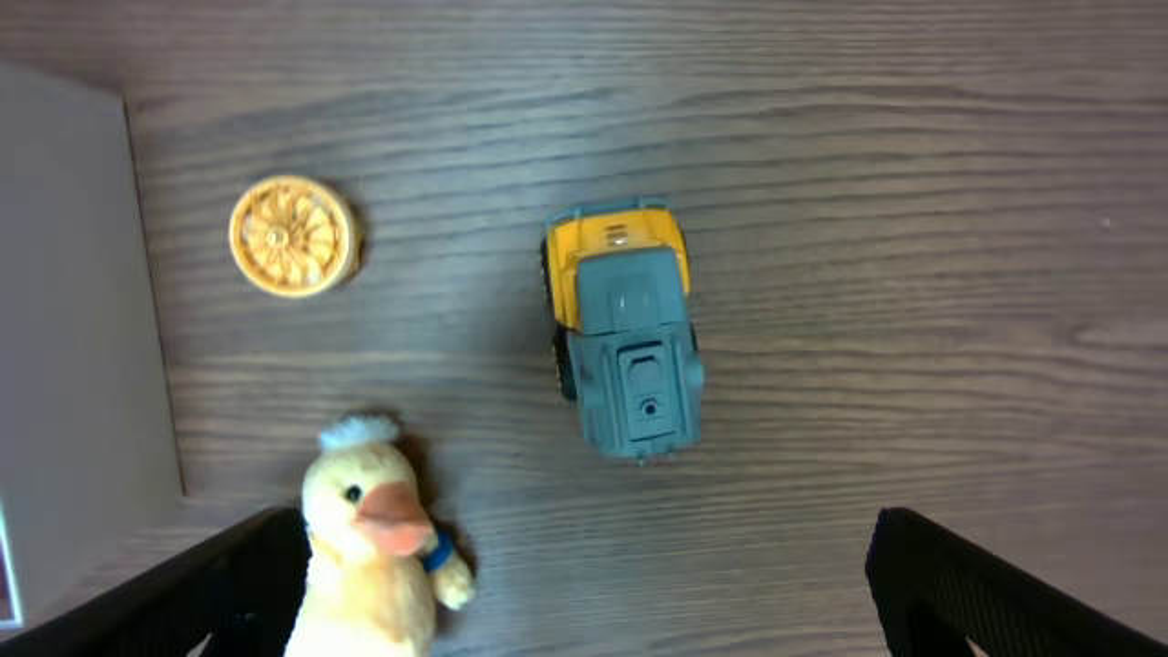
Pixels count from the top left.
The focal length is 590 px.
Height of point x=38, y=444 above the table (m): 0.079
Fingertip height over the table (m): 0.197
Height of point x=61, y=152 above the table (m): 0.043
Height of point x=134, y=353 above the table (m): 0.021
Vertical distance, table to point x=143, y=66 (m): 0.000
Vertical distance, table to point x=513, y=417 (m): 0.000
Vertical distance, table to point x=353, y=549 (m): 0.049
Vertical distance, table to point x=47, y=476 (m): 0.078
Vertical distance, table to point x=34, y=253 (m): 0.065
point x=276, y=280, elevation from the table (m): 0.024
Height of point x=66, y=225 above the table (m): 0.048
